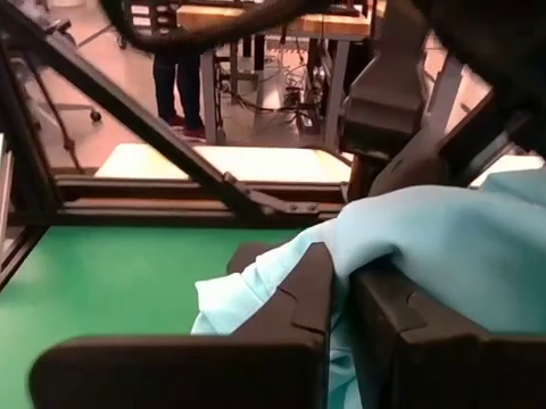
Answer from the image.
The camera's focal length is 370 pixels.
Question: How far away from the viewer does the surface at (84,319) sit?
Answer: About 31.6 centimetres.

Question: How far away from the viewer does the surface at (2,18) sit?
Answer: About 30.6 centimetres.

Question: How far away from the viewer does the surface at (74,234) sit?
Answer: About 40.2 centimetres.

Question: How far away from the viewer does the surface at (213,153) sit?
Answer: About 54.7 centimetres.

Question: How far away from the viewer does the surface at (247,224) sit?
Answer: About 41.1 centimetres.

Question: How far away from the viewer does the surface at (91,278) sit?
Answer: About 35.2 centimetres.

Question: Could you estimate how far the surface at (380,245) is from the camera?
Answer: About 9.0 centimetres.

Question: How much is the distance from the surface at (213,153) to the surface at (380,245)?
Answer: About 47.8 centimetres.

